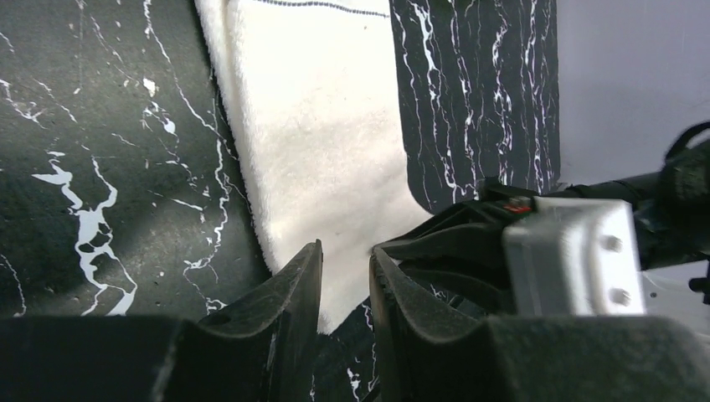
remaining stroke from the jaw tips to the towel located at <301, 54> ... 0.15 m
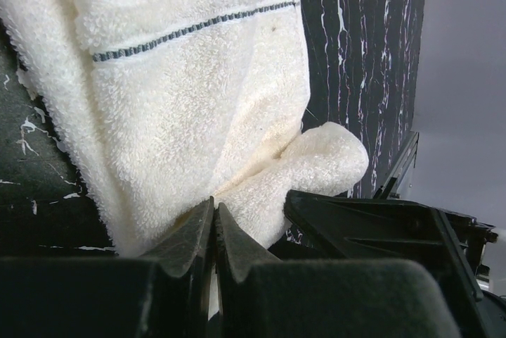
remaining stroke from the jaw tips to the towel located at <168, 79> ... 0.02 m
